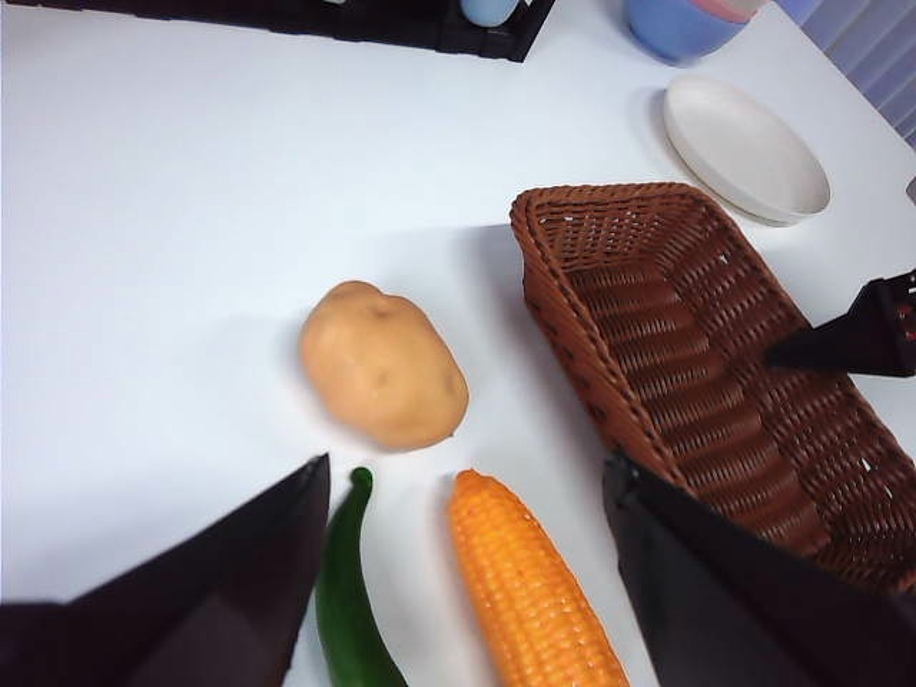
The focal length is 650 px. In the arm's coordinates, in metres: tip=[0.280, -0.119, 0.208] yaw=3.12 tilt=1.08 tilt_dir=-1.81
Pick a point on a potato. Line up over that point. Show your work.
Potato: at (377, 361)
Going straight down, the gripper lands at: (296, 677)
Error right in the picture ≈ 0.005 m
Error up in the picture ≈ 0.119 m
Picture right, in the arm's axes = (cos(yaw), sin(yaw)) = (cos(3.12), sin(3.12)) = (-1.000, 0.022)
Picture up, in the arm's axes = (-sin(yaw), cos(yaw)) = (-0.022, -1.000)
Move = error right · picture right + error up · picture up = 0.005 · (-1.000, 0.022) + 0.119 · (-0.022, -1.000) = (-0.008, -0.119) m
Goal = tip + move = (0.280, -0.119) + (-0.008, -0.119) = (0.272, -0.238) m
Distance to move = √((-0.008)² + (-0.119)²) = 0.119 m
Lined up to begin with (within 0.02 m)? 0.119 ≥ 0.02, so no
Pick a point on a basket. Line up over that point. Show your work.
Basket: at (660, 311)
Going straight down, the gripper lands at: (296, 677)
Error right in the picture ≈ 0.208 m
Error up in the picture ≈ 0.242 m
Picture right, in the arm's axes = (cos(yaw), sin(yaw)) = (cos(3.12), sin(3.12)) = (-1.000, 0.022)
Picture up, in the arm's axes = (-sin(yaw), cos(yaw)) = (-0.022, -1.000)
Move = error right · picture right + error up · picture up = 0.208 · (-1.000, 0.022) + 0.242 · (-0.022, -1.000) = (-0.213, -0.237) m
Goal = tip + move = (0.280, -0.119) + (-0.213, -0.237) = (0.067, -0.356) m
Distance to move = √((-0.213)² + (-0.237)²) = 0.319 m
Lined up to begin with (within 0.02 m)? 0.319 ≥ 0.02, so no
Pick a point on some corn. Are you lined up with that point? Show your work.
Corn: at (546, 637)
Going straight down, the gripper lands at: (296, 677)
Error right in the picture ≈ 0.086 m
Error up in the picture ≈ 0.009 m
Picture right, in the arm's axes = (cos(yaw), sin(yaw)) = (cos(3.12), sin(3.12)) = (-1.000, 0.022)
Picture up, in the arm's axes = (-sin(yaw), cos(yaw)) = (-0.022, -1.000)
Move = error right · picture right + error up · picture up = 0.086 · (-1.000, 0.022) + 0.009 · (-0.022, -1.000) = (-0.086, -0.007) m
Goal = tip + move = (0.280, -0.119) + (-0.086, -0.007) = (0.194, -0.126) m
Distance to move = √((-0.086)² + (-0.007)²) = 0.086 m
Lined up (within 0.02 m)? 0.086 ≥ 0.02, so no
